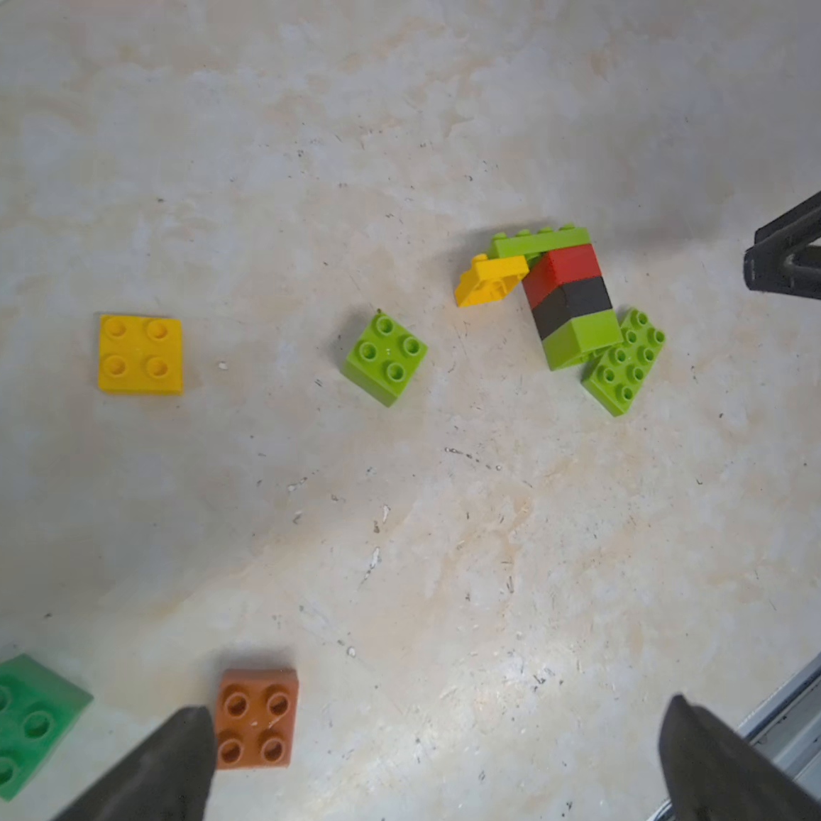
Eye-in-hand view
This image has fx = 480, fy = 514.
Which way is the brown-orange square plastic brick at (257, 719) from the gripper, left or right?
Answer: Hmm, left.
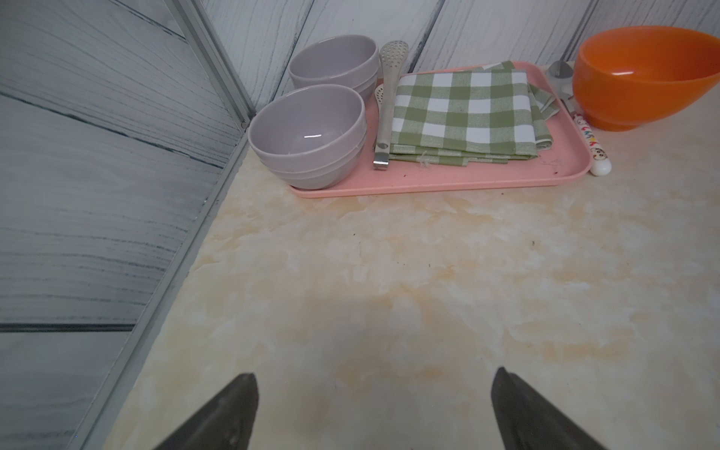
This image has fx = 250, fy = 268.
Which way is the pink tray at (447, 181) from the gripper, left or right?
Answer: Hmm, right.
